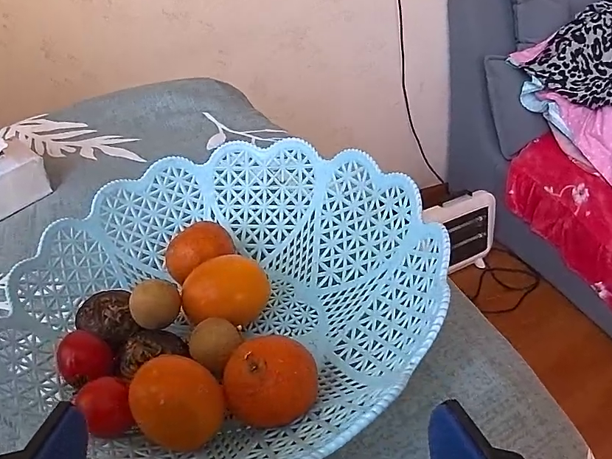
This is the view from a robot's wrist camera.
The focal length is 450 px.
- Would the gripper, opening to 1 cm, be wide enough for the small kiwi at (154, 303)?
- No
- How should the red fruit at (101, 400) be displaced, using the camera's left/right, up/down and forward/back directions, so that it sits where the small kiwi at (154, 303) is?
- Right 1.6 cm, up 3.8 cm, forward 3.6 cm
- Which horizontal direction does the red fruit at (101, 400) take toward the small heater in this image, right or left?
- Right
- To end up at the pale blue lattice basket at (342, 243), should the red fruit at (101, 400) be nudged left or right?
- Right
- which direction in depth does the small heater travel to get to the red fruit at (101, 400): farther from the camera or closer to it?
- Closer
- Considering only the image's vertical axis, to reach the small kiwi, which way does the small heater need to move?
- Down
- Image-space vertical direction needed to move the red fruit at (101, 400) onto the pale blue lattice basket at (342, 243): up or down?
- Up
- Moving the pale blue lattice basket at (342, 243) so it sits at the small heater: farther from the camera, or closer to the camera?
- Farther
